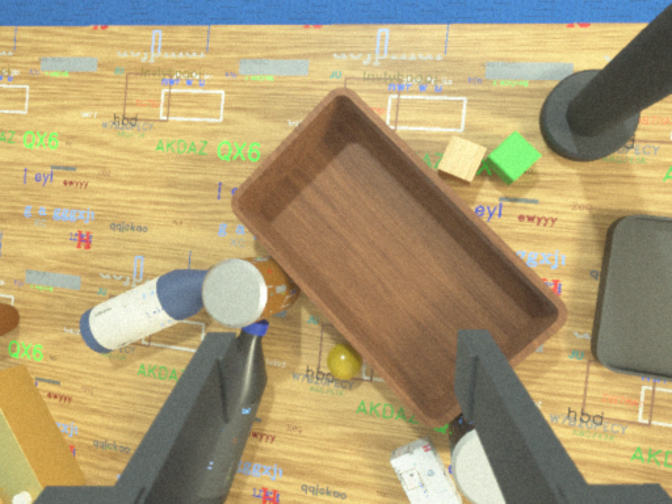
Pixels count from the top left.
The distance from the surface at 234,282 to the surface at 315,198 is 15.3 centimeters.
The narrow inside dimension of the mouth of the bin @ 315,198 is 16.0 centimeters.
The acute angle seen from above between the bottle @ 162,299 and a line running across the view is 23 deg.
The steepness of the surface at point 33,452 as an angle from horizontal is 90 deg.
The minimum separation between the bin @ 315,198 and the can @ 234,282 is 0.5 centimeters.
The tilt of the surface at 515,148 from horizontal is 0 deg.
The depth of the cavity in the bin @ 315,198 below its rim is 6.3 centimeters.
